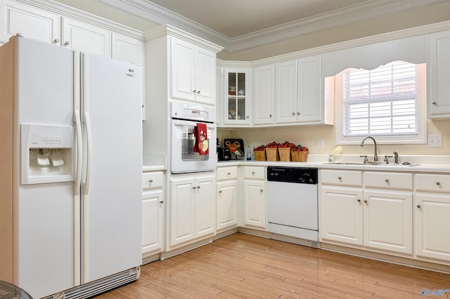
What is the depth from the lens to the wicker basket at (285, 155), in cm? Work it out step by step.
Opposite edges: (284, 147), (284, 161)
Physical size parallel to the image plane: about 18.5 cm
Size in the image = 161 - 147 = 14 px
Focal length: about 320 px
Depth = focal length * physical size / size in the image = 320 * 18.5 / 14 = 422.9 cm
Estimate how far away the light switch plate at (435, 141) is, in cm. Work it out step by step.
Opposite edges: (427, 140), (442, 140)
Physical size parallel to the image plane: about 15.0 cm
Size in the image = 442 - 427 = 15 px
Depth = focal length * physical size / size in the image = 320 * 15.0 / 15 = 320.0 cm
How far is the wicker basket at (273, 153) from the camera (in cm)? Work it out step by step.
Opposite edges: (272, 147), (272, 161)
Physical size parallel to the image plane: about 18.1 cm
Size in the image = 161 - 147 = 14 px
Depth = focal length * physical size / size in the image = 320 * 18.1 / 14 = 413.7 cm
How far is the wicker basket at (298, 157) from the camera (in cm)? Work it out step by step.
Opposite edges: (290, 156), (307, 156)
Physical size parallel to the image plane: about 21.0 cm
Size in the image = 307 - 290 = 17 px
Depth = focal length * physical size / size in the image = 320 * 21.0 / 17 = 395.3 cm
